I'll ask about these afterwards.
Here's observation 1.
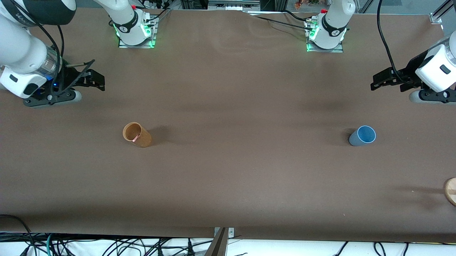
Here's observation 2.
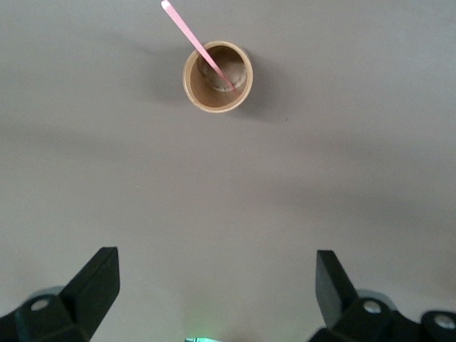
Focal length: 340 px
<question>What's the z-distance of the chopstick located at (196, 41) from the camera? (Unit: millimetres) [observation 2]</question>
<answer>~348 millimetres.</answer>
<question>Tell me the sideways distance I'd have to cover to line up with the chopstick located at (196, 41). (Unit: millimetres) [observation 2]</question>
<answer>Left: 36 millimetres.</answer>
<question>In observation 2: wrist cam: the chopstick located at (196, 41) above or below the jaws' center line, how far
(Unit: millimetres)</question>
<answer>Up: 135 millimetres.</answer>
